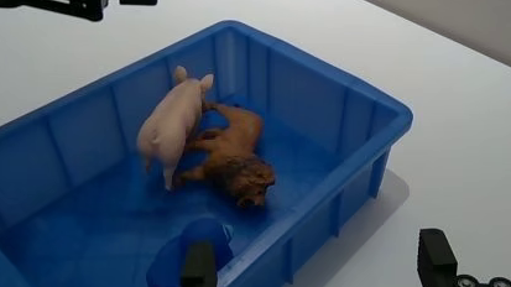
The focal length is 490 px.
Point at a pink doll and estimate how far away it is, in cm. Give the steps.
Location: (172, 128)
Edges: (150, 114), (191, 132)
Size in pixels = √((191 − 150)² + (132 − 114)²) = 45 px
Real size ≈ 3.0 cm
Depth = focal length × real size ÷ size in pixels = 490 × 3.0 ÷ 45 = 32.7 cm
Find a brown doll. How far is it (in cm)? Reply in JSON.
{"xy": [233, 156], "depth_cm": 34.2}
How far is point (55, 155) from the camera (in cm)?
31.2
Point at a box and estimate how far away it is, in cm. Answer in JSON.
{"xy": [316, 83], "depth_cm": 36.3}
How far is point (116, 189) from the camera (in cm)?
34.1
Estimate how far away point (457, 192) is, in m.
0.37
